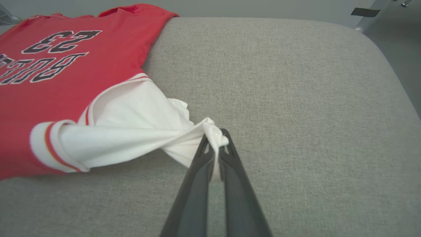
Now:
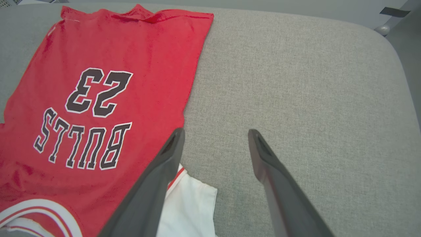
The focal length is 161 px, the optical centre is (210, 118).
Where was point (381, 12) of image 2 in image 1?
[352, 13]
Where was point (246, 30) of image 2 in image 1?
[211, 34]
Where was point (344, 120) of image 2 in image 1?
[340, 128]
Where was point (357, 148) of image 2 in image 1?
[364, 162]
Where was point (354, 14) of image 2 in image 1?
[325, 18]
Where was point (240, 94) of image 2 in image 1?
[208, 107]
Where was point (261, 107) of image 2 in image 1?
[236, 120]
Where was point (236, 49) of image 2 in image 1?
[200, 55]
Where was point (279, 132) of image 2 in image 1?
[262, 152]
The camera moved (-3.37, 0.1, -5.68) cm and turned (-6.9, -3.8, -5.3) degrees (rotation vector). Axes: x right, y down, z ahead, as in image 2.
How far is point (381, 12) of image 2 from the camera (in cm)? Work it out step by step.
Match in image 1: (352, 13)
Lens distortion: too large to triangulate
Depth ≈ 40.5 cm
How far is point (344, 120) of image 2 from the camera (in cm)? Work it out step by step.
Match in image 1: (340, 128)
Lens distortion: small
With the camera's turn undone = (340, 128) rotated by (6.9, 3.8, 5.3) degrees = (357, 122)
Shift in x = 357 − 344 = 13 px
Pixels from centre = 357 − 210 = 147 px
Depth = (focal length × move right − pixels from centre × move ahead) / shift = (161 × (-3.37) − 147 × (-5.68)) / 13 = (-542.57 − (-834.96)) / 13 = 292.39 / 13 = 22.5 cm
